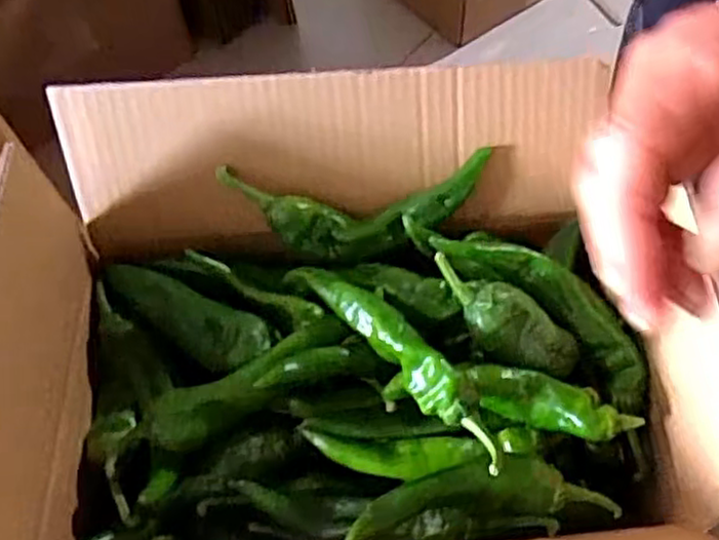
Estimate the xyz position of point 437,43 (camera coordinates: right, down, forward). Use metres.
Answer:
(0.110, -0.314, 1.000)

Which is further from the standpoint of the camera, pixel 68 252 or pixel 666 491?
pixel 68 252

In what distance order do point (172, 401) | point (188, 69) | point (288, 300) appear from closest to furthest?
point (172, 401)
point (288, 300)
point (188, 69)

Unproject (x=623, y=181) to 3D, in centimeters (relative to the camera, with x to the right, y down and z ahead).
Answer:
(7.5, -2.5, 20.1)

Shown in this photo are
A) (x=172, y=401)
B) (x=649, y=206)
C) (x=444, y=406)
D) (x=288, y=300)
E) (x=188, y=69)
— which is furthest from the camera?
(x=188, y=69)

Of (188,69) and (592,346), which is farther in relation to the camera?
(188,69)

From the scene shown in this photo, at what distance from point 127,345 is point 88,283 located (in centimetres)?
5.5

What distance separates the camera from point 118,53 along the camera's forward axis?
36.56 inches

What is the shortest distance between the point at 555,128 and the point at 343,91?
119mm

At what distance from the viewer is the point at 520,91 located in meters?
0.383

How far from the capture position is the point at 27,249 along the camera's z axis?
411 millimetres

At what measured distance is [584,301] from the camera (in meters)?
0.368

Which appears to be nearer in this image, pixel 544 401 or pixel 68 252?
pixel 544 401

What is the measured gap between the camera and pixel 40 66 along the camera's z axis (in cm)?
89.9

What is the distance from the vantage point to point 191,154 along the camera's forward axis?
395 millimetres

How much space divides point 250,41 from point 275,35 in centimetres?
3.7

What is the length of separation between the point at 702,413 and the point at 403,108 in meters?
0.209

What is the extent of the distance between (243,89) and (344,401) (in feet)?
0.541

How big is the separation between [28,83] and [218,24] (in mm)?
241

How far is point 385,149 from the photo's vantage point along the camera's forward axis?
1.307 ft

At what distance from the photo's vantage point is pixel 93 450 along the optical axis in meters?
0.385

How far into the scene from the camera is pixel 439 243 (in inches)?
14.34

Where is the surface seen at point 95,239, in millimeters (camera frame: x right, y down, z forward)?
(-146, -17, 426)
